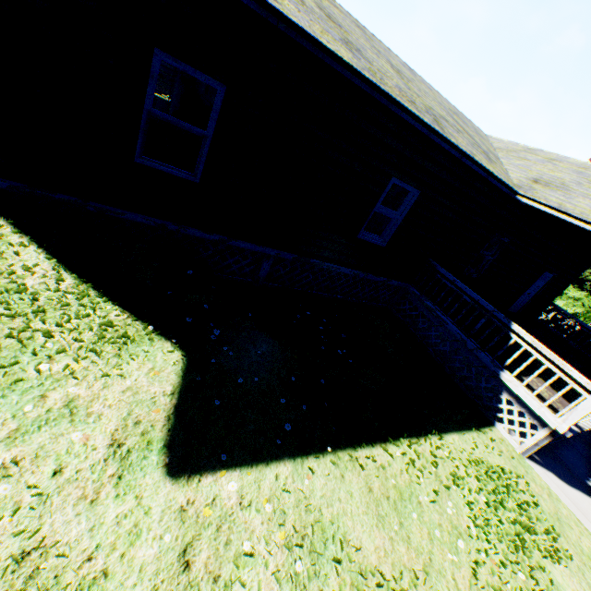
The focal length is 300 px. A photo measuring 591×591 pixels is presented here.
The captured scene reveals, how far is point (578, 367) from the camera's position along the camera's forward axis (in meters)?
10.8

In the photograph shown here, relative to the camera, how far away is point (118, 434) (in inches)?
125

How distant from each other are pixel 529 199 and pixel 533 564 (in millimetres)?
6635

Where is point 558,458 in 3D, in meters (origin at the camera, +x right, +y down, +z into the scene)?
(6.25, 3.88, 7.03)

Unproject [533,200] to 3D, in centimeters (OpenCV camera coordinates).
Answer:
(517, -206, 642)

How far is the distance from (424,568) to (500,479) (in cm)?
290

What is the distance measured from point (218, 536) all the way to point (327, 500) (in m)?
1.41

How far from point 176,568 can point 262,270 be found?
539 cm

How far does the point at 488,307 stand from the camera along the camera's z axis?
24.3 ft

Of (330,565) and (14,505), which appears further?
(330,565)

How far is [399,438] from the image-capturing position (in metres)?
5.08

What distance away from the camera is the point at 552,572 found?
438 cm

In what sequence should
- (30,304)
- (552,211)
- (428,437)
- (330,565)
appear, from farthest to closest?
(552,211) → (428,437) → (30,304) → (330,565)

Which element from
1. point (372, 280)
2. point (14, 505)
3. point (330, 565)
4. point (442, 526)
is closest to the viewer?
point (14, 505)

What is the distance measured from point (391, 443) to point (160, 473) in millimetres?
3611

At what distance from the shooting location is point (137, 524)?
2723 millimetres

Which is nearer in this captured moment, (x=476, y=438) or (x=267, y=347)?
(x=267, y=347)

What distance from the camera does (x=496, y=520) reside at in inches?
185

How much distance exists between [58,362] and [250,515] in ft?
9.00

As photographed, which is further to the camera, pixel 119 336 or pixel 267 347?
pixel 267 347

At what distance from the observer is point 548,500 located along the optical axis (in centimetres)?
563

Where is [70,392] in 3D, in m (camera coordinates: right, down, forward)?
(-2.46, 1.07, 3.23)

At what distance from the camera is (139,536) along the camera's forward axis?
267 cm
